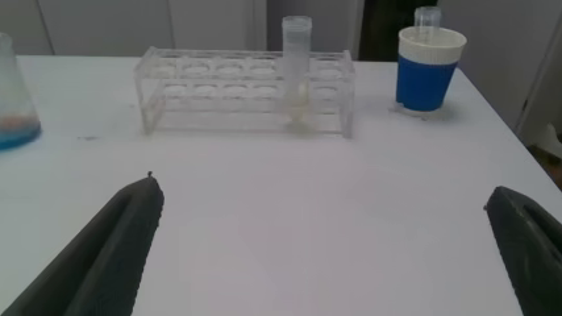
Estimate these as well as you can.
Does the blue paper cup measure wider than 10 centimetres across? (yes/no)
No
Let me know the length of the blue paper cup. (in centimetres) No need to be exact. Spell it out.
Nine centimetres
The blue paper cup — depth? (in centimetres) No need to be exact. Spell it out.
Forty-nine centimetres
